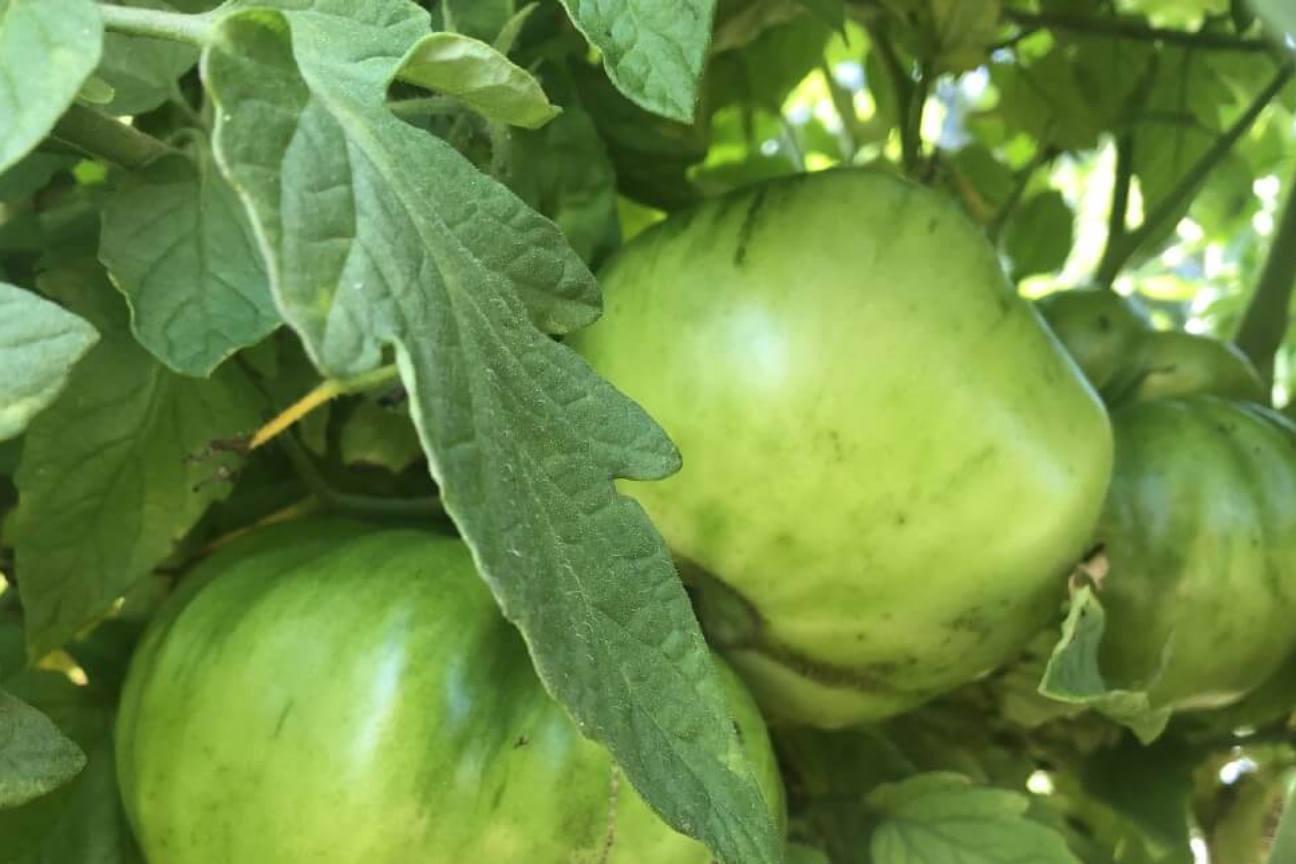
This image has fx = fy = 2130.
Measured point to point, the tomato leaf seen at 113,468 and the large green tomato seen at 402,801 are 8 cm apart.
The z-distance from the camera to the tomato leaf seen at 113,468 is 36 cm.
In camera coordinates, the large green tomato seen at 402,801 has a depth of 33 cm.
